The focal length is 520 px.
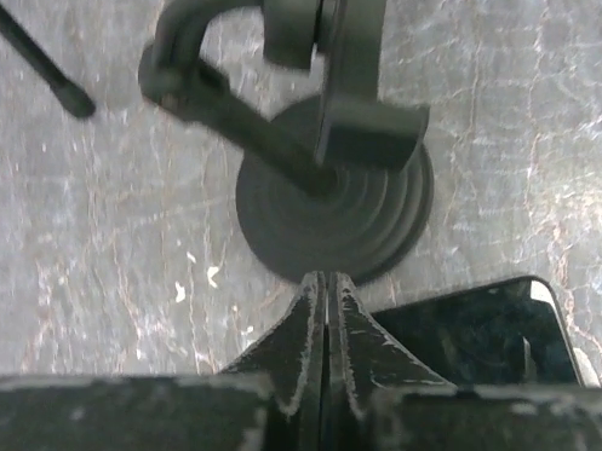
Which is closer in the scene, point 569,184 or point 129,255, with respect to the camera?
point 569,184

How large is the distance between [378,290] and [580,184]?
0.117 meters

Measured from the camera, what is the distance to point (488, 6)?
28.4cm

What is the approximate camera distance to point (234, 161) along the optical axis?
32.6cm

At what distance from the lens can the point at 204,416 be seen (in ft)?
0.112

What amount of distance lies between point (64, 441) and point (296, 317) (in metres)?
0.075

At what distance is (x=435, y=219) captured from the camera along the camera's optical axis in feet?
0.912

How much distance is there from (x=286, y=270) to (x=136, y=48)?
0.193 m

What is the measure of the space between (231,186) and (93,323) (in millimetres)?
127

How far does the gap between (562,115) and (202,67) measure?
19.3 cm

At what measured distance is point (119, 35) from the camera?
1.225ft

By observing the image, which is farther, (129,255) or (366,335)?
(129,255)

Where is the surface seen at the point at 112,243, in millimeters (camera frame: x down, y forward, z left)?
(12, 349, 122)

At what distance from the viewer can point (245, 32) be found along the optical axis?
33.7 centimetres

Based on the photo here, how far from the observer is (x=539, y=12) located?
0.897 feet

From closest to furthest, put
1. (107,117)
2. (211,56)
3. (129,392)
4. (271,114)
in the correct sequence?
(129,392), (271,114), (211,56), (107,117)

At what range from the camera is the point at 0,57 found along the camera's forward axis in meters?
0.411

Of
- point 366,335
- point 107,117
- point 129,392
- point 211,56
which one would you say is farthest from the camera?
point 107,117

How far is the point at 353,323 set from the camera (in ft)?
0.339

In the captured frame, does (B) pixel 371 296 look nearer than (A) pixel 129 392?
No

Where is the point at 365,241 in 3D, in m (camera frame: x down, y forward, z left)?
(0.008, 0.278, -0.035)

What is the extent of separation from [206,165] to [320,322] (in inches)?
9.60

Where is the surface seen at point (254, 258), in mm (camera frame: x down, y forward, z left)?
(19, 312, 26)
